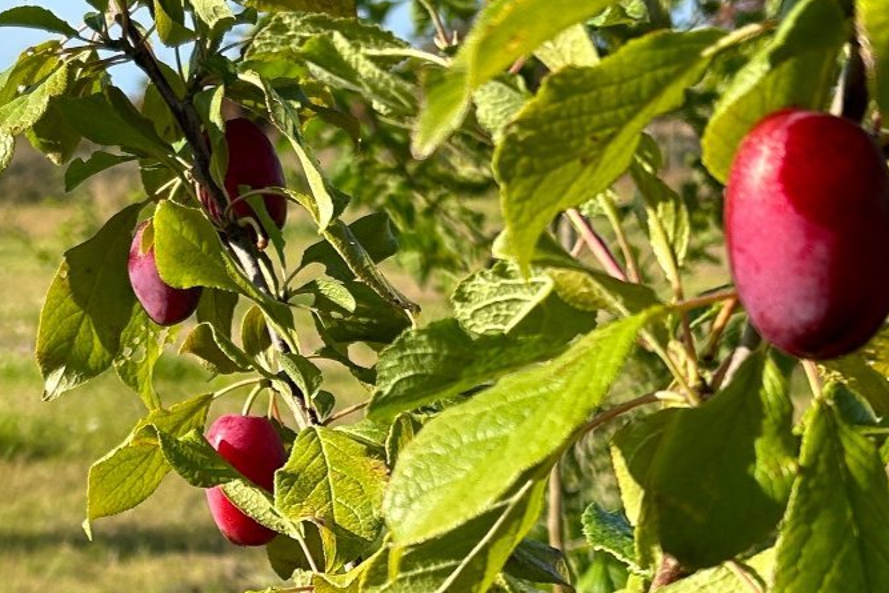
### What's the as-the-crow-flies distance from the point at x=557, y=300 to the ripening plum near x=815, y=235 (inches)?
4.2in

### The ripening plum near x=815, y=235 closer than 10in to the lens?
no

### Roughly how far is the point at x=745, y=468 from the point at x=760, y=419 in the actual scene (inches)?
0.4in

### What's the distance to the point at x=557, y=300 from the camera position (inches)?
18.6in

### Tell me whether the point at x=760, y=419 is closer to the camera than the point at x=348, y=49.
yes

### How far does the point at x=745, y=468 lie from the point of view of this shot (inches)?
16.8in

